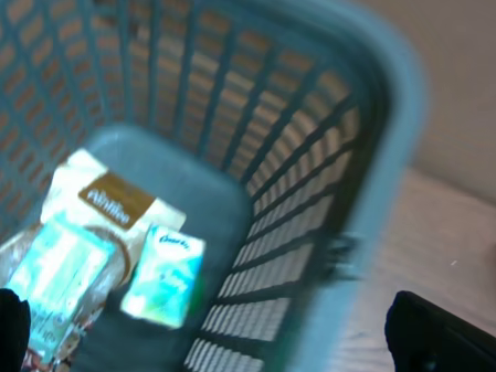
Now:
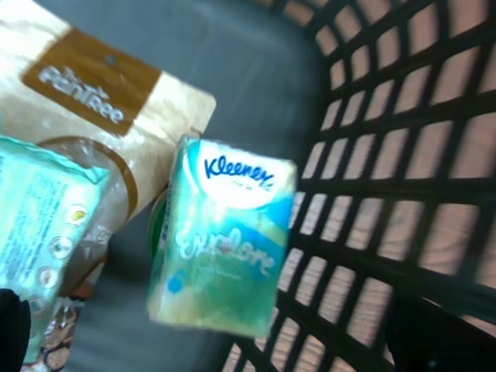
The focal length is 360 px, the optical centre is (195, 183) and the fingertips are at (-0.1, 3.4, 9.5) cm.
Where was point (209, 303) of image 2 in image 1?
[152, 304]
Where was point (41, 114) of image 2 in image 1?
[85, 214]
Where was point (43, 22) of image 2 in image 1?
[94, 167]
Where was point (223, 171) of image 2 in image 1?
[167, 241]
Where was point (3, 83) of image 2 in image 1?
[68, 196]
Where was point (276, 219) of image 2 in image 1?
[190, 266]
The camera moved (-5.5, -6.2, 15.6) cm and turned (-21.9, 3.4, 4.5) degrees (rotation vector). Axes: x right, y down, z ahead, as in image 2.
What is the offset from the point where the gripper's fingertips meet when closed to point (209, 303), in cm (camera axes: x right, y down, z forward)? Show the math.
Match in image 1: (152, 304)
Lens distortion: small
Without the rotation = (152, 304) rotated by (21.9, -3.4, -4.5) degrees = (137, 166)
Disparity in y = 166 − 303 = -137 px
Pixels from centre = 166 − 183 = -17 px
Depth = (focal length × move down − pixels from centre × move ahead) ÷ disparity = (360 × (-6.2) − (-17) × 15.6) ÷ (-137) = (-2232 − (-265.2)) ÷ (-137) = -1966.8 ÷ (-137) = 14.4 cm
Right of the camera = (x − centre x) × depth ÷ focal length = (209 − 195) × 14.4 ÷ 360 = 0.6 cm
Down from the camera = (y − centre y) × depth ÷ focal length = (303 − 183) × 14.4 ÷ 360 = 4.8 cm
From the fingertips = (right, down, depth) − fingertips = (0.6, 4.8, 14.4) − (-0.1, 3.4, 9.5) = (0.7, 1.4, 4.9) cm
If I closed now, would that point be between the fingertips? no
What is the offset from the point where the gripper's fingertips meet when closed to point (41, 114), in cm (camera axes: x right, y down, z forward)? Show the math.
Match in image 1: (85, 214)
Lens distortion: small
Without the rotation = (85, 214) rotated by (21.9, -3.4, -4.5) degrees = (54, 83)
Disparity in y = 83 − 114 = -31 px
Pixels from centre = 83 − 183 = -100 px
Depth = (focal length × move down − pixels from centre × move ahead) ÷ disparity = (360 × (-6.2) − (-100) × 15.6) ÷ (-31) = (-2232 − (-1560)) ÷ (-31) = -672 ÷ (-31) = 21.7 cm
Right of the camera = (x − centre x) × depth ÷ focal length = (41 − 195) × 21.7 ÷ 360 = -9.3 cm
Down from the camera = (y − centre y) × depth ÷ focal length = (114 − 183) × 21.7 ÷ 360 = -4.2 cm
From the fingertips = (right, down, depth) − fingertips = (-9.3, -4.2, 21.7) − (-0.1, 3.4, 9.5) = (-9.2, -7.6, 12.2) cm
If I closed now, would that point be between the fingertips? no
